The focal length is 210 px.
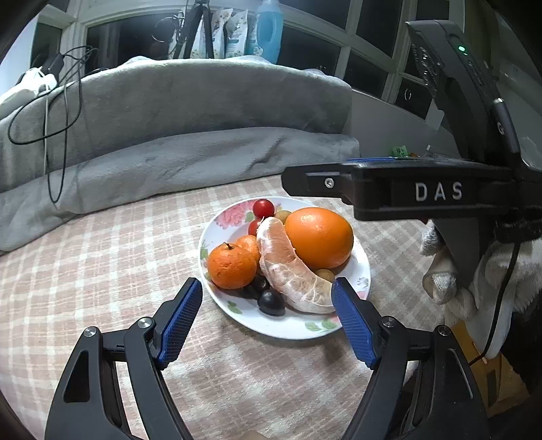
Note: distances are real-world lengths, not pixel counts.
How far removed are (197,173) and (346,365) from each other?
31.3 cm

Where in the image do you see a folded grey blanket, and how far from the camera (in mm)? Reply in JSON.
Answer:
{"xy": [189, 138], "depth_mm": 287}

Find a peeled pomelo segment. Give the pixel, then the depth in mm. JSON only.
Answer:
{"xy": [291, 270], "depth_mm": 174}

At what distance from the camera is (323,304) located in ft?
0.52

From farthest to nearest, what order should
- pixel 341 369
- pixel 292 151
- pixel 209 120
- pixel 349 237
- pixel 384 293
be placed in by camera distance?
1. pixel 292 151
2. pixel 209 120
3. pixel 384 293
4. pixel 349 237
5. pixel 341 369

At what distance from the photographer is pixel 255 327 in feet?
0.46

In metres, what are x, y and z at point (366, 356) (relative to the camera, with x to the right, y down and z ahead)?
(0.040, 0.053, 0.064)

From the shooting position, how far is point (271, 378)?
0.451ft

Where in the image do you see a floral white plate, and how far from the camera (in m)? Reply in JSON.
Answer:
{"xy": [298, 326], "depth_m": 0.153}

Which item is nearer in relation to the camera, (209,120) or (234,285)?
(234,285)

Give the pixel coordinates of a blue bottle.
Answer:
(269, 30)

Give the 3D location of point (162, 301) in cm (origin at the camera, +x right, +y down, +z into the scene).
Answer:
(-10.1, 7.4, 17.5)

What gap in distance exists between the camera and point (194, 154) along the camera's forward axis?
29.4 centimetres

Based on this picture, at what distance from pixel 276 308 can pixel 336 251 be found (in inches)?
3.06

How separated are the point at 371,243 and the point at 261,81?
31.4cm

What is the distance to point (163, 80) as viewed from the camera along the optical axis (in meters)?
0.22

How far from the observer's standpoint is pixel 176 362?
0.13 metres

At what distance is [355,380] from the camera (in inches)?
5.42

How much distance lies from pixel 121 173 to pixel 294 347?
29.9cm

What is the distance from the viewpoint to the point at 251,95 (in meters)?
0.30

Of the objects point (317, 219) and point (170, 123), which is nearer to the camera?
point (317, 219)
